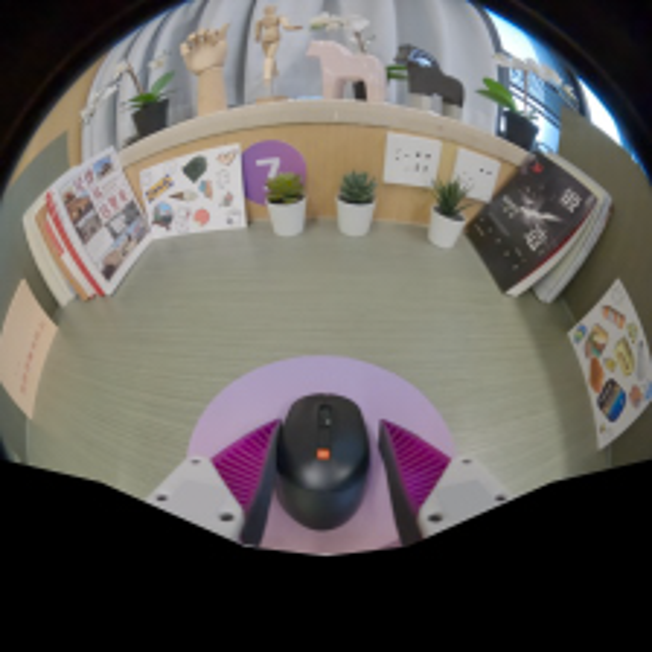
The z-distance from the camera to pixel (426,455) is 107 mm.
Pixel (347,505) and pixel (426,455) sit about 63 mm from each other.
The photo places pixel (251,379) at a depth of 225 mm.
Between pixel (251,379) and pixel (309,158), the distance is 325 mm.
The photo places pixel (263,187) at a depth of 364 mm.
Of pixel (411,138) and pixel (219,359), the lower depth value goes to pixel (219,359).
In terms of distance to the camera, between pixel (347,505) and pixel (309,158) the larger belongs to pixel (309,158).
Pixel (263,187) lies at a distance from pixel (411,138) of about 250 mm.
